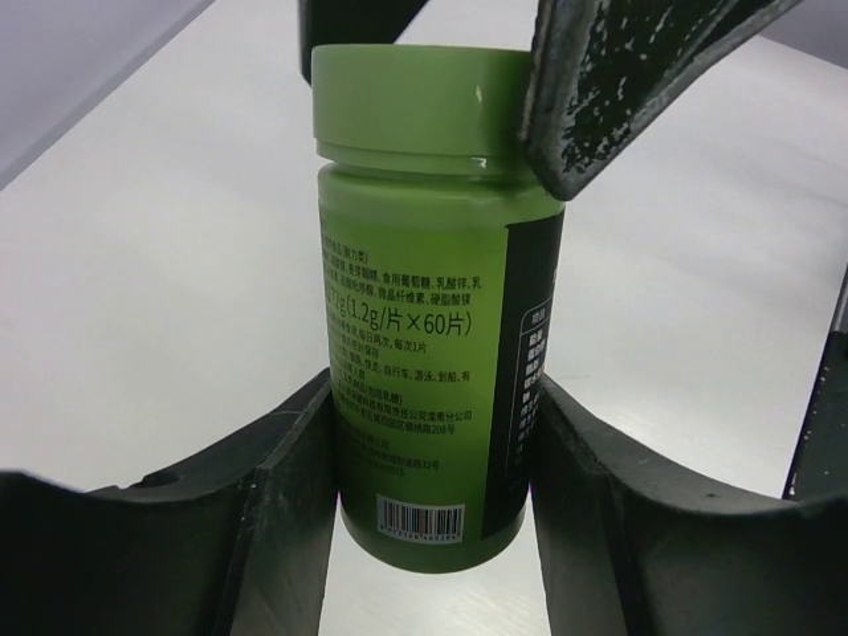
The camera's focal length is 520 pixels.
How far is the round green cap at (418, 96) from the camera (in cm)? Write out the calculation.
Actual size ≈ 1.7 cm
Endpoints: (416, 170), (421, 47)
Apparent size = sqrt((421 - 416)^2 + (170 - 47)^2) = 123 px
Distance from the camera = focal length * actual size / apparent size = 520 * 1.7 / 123 = 7.2 cm
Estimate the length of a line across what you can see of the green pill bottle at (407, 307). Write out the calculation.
Actual size ≈ 4.4 cm
Endpoints: (326, 313), (551, 298)
Apparent size = sqrt((551 - 326)^2 + (313 - 298)^2) = 225 px
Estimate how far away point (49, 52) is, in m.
0.485
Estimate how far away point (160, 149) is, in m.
0.495
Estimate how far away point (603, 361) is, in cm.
42.2
